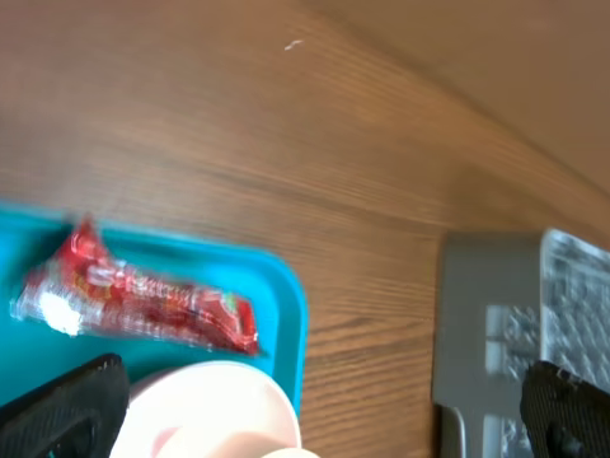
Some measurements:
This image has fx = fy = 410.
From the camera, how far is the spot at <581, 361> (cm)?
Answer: roughly 50.0 cm
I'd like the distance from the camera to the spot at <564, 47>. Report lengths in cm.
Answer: roughly 34.7 cm
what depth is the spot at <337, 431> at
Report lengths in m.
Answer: roughly 0.327 m
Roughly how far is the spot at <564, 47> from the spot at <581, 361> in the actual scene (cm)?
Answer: roughly 38.1 cm
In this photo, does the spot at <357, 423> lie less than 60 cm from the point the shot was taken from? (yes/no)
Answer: yes
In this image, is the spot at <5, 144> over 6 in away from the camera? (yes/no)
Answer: yes
